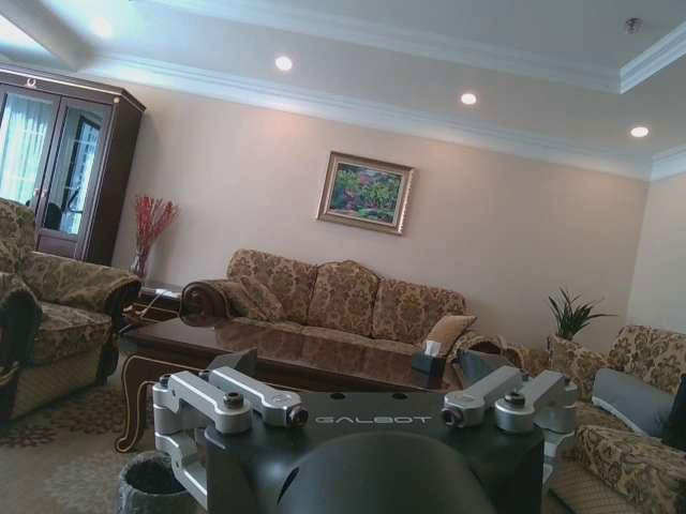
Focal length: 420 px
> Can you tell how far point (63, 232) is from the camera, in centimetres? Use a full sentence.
From where the picture was taken, point (63, 232) is about 354.0 centimetres away.
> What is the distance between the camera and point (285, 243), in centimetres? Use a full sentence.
Point (285, 243) lies at roughly 391.0 centimetres from the camera.
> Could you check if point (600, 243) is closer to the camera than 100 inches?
No
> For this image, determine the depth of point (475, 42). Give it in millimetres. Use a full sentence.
In this image, the depth of point (475, 42) is roughly 2889 millimetres.
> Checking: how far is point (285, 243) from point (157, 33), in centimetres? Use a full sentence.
The segment joining point (285, 243) and point (157, 33) has a length of 204.7 centimetres.
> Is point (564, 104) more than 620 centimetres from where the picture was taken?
No
